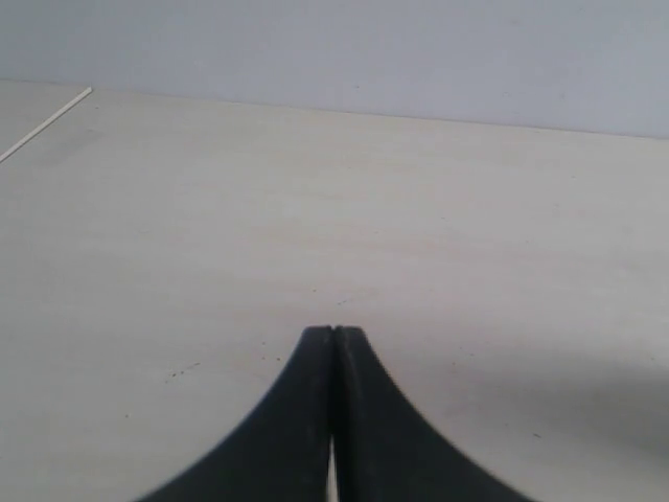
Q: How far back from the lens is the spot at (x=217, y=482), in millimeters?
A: 61 mm
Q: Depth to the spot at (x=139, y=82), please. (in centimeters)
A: 65.8 cm
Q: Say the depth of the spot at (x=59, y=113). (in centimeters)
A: 60.5 cm
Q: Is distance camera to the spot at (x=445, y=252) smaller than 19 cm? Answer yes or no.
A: No
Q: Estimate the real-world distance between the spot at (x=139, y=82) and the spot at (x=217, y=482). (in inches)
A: 26.6 in
